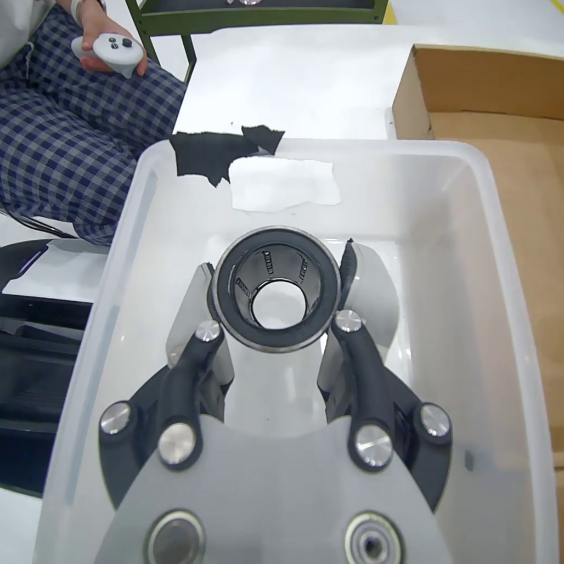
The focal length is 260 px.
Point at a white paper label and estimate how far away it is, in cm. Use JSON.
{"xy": [286, 185], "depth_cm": 17.4}
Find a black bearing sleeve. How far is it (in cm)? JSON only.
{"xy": [277, 290], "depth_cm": 21.7}
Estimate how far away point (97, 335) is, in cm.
12.0
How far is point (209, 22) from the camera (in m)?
0.67
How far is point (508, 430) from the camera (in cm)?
9.9
